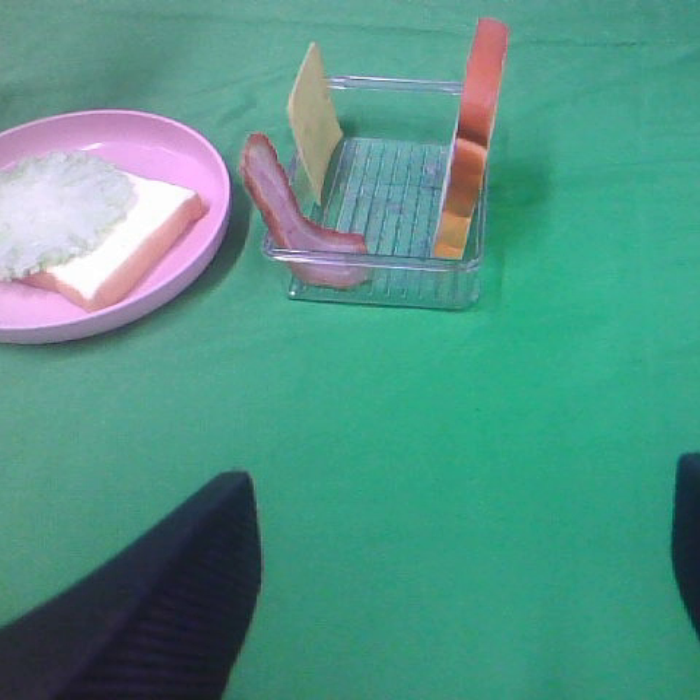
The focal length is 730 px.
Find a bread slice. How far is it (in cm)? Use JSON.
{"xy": [96, 277], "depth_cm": 44.5}
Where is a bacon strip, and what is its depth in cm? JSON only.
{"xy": [295, 232], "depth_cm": 45.5}
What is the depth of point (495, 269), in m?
0.488
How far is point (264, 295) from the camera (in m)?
0.469
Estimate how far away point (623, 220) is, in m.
0.520
